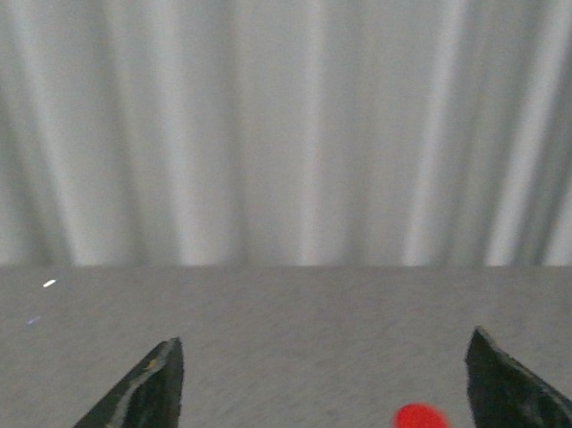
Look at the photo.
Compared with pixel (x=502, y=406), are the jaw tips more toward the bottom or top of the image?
top
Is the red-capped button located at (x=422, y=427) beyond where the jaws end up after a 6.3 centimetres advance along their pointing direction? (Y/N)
Y
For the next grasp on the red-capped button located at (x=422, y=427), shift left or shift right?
right
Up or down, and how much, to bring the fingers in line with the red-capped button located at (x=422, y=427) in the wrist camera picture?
down 20.6 centimetres
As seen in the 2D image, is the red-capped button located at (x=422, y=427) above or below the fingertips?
below
